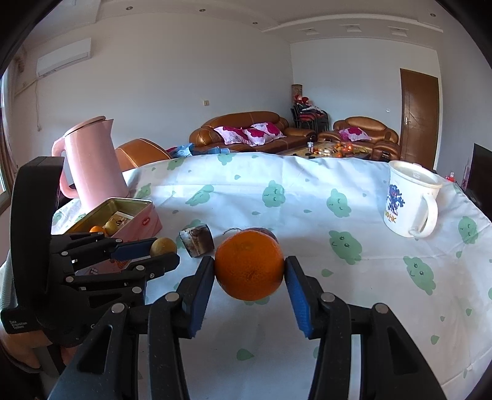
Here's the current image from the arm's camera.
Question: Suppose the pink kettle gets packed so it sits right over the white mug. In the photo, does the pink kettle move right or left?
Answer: Right.

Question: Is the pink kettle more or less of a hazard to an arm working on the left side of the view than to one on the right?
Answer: More.

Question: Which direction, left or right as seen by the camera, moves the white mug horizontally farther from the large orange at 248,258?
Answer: Right.

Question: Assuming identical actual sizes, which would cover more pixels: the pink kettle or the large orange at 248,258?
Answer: The large orange.

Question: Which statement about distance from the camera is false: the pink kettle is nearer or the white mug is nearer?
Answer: The pink kettle is nearer.

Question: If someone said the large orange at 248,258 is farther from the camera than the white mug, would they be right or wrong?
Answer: Wrong.

